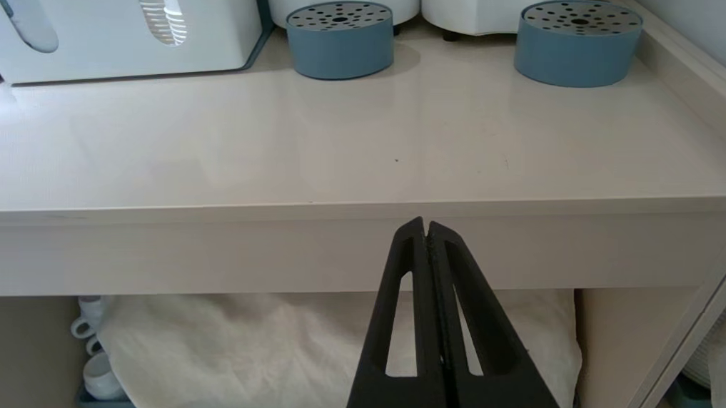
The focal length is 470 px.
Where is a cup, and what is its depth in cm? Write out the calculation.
Position in the image: (101, 383)
Endpoints: (89, 358), (109, 399)
Apparent size = sqrt((109 - 89)^2 + (399 - 358)^2) = 46 px
Real size ≈ 7.3 cm
Depth = focal length * real size / apparent size = 470 * 7.3 / 46 = 74.6 cm
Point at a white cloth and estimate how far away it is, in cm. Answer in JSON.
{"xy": [234, 363], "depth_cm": 65.9}
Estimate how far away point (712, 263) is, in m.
0.378
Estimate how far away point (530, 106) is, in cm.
43.4
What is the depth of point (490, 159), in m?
0.370
